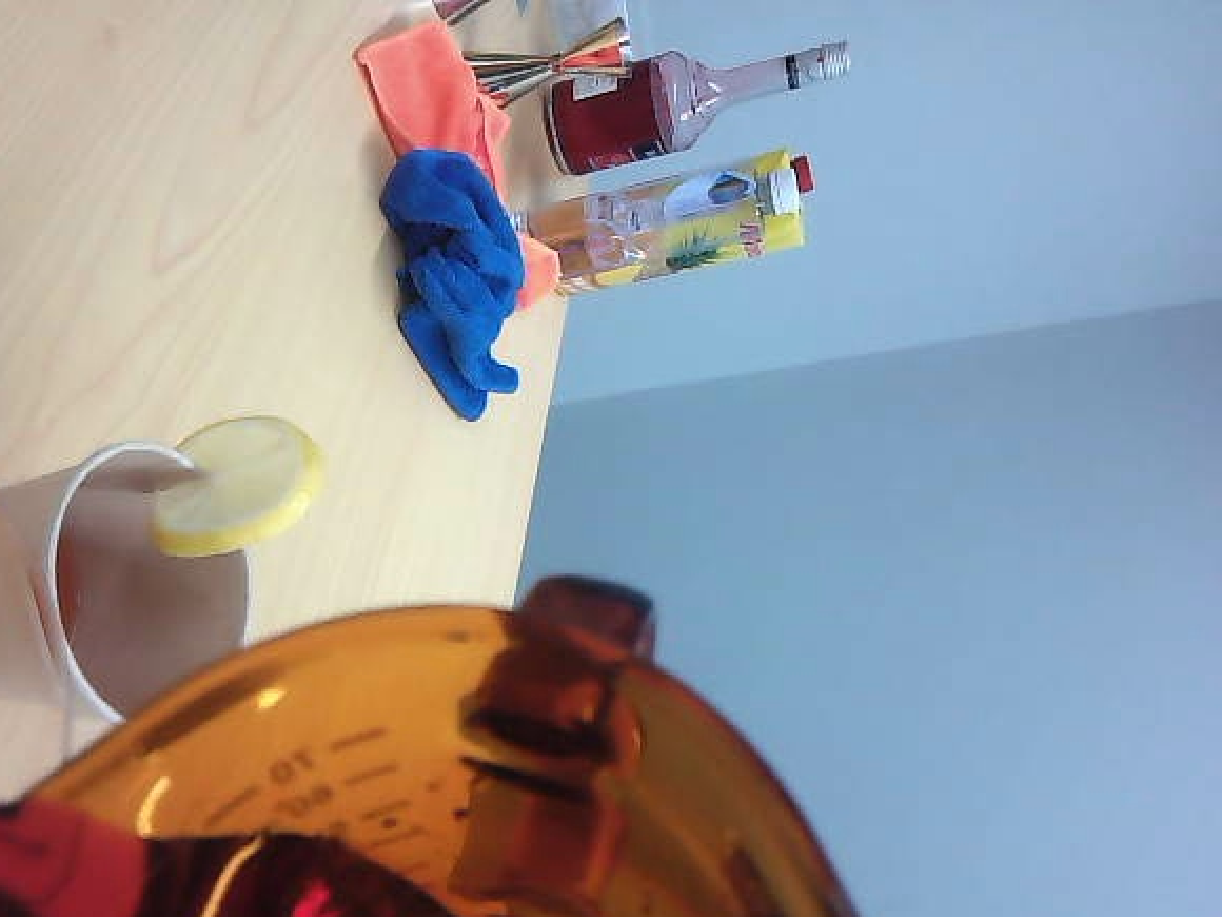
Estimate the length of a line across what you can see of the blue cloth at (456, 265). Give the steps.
True span: about 17.4 cm
Opposite edges: (439, 151), (479, 415)
Span in the image = sqrt((479 - 439)^2 + (415 - 151)^2) = 267 px
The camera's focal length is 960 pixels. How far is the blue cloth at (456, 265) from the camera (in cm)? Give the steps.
Depth = focal length * true span / span in the image = 960 * 17.4 / 267 = 62.6 cm
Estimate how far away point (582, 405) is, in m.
2.589
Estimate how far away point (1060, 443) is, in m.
2.025
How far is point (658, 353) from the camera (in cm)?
243.0
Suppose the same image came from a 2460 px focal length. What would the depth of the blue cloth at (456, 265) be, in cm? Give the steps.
Depth = focal length * true span / span in the image = 2460 * 17.4 / 267 = 160.3 cm
